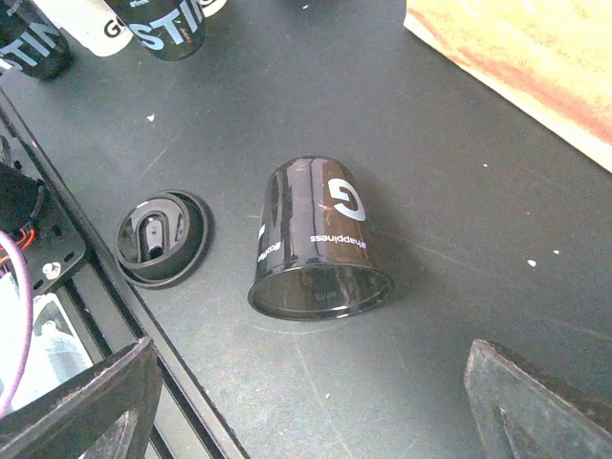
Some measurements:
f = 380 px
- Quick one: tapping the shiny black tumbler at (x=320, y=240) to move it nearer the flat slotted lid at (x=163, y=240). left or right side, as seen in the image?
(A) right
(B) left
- (A)
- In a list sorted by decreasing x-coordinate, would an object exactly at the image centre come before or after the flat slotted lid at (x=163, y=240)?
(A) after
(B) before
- (B)
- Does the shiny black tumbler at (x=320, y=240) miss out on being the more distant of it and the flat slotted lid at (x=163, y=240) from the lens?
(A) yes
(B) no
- (A)
